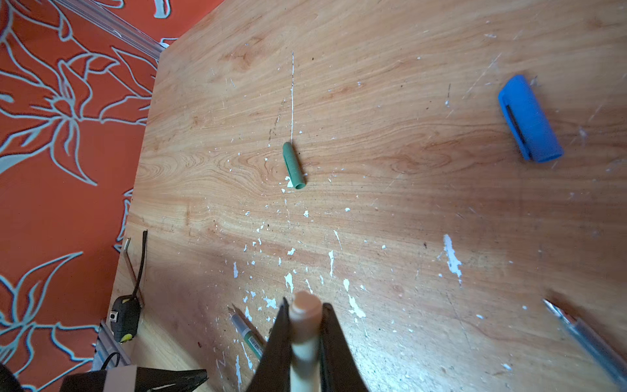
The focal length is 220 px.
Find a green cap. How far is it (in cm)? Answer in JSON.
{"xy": [294, 166], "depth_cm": 25.7}
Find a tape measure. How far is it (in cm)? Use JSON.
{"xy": [125, 322], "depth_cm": 43.1}
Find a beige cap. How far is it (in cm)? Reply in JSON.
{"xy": [306, 326], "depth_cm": 7.8}
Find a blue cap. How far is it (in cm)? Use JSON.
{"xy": [529, 120], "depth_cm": 14.3}
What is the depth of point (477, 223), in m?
0.158
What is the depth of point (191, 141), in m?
0.443
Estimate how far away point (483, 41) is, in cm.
17.5
